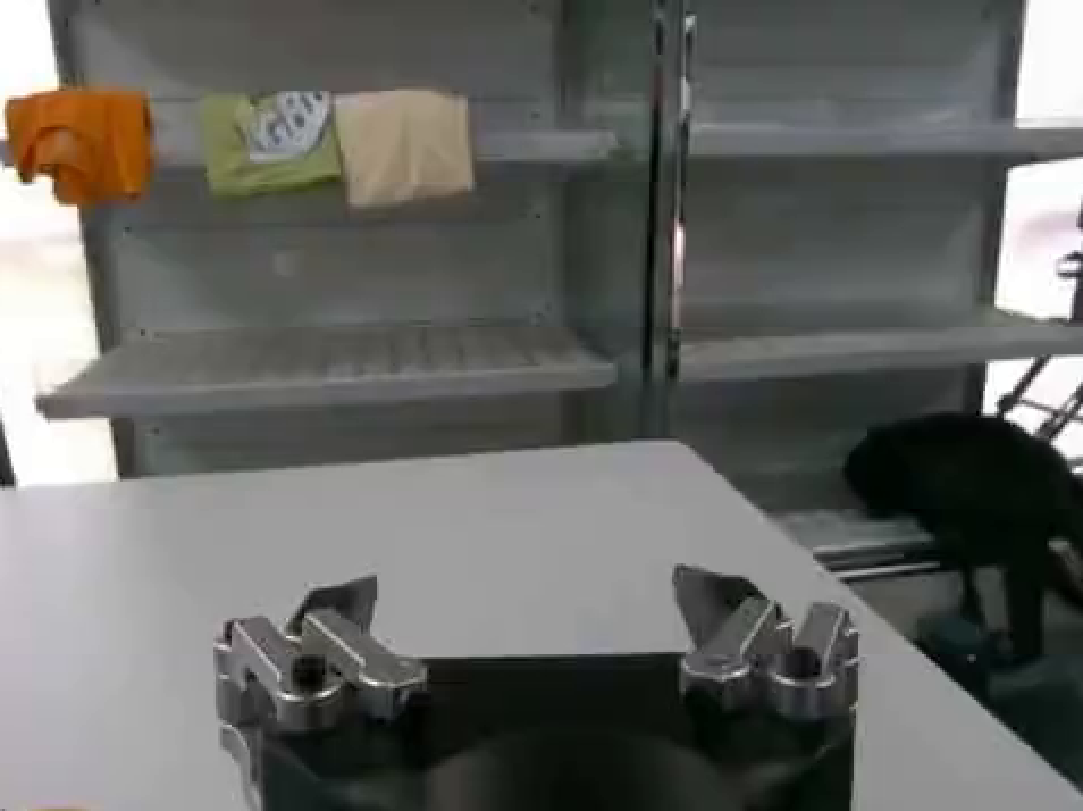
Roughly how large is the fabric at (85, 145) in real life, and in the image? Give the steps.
Physical size ≈ 18.5 cm
Edge pixels: (13, 153), (151, 139)
Size in pixels = √((151 - 13)² + (153 - 139)²) = 139 px
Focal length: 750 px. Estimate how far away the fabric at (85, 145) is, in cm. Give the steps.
Distance from the camera = focal length × physical size / size in pixels = 750 × 18.5 / 139 = 99.8 cm
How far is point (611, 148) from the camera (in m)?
1.173
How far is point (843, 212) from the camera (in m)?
1.628
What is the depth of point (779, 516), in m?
1.524
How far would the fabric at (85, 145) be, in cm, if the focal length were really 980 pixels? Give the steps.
Distance from the camera = focal length × physical size / size in pixels = 980 × 18.5 / 139 = 130.4 cm
